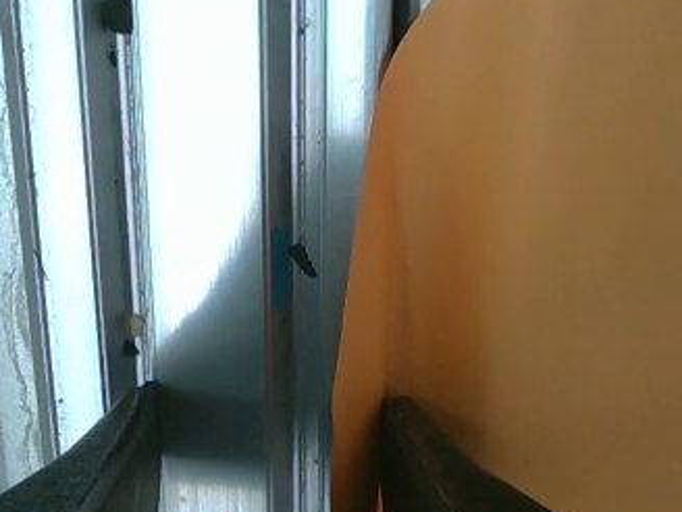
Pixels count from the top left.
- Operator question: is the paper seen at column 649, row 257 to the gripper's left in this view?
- No
